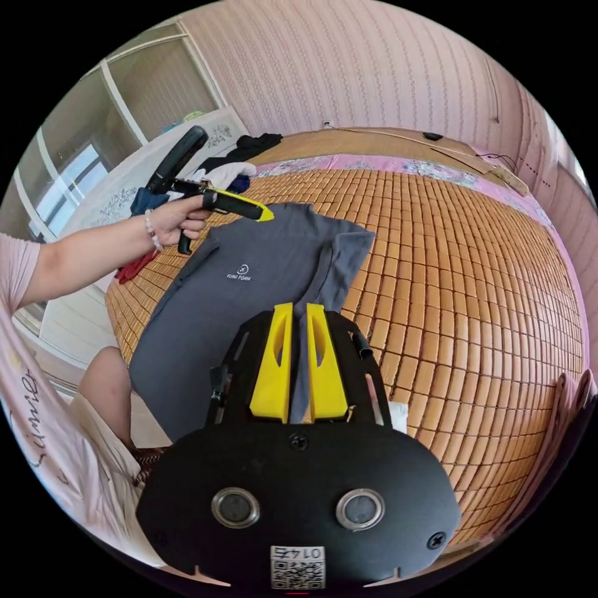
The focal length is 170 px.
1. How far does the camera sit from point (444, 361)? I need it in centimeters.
15.2 cm
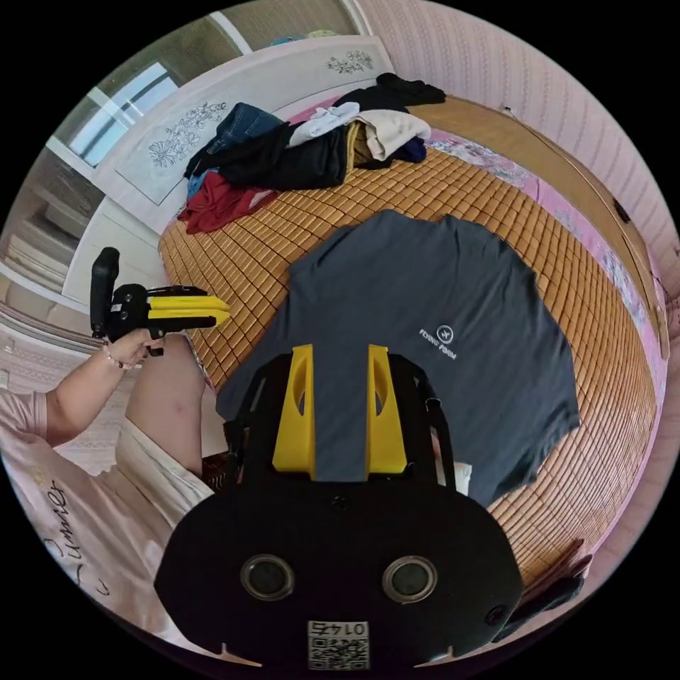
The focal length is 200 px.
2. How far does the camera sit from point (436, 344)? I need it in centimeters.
24.7 cm
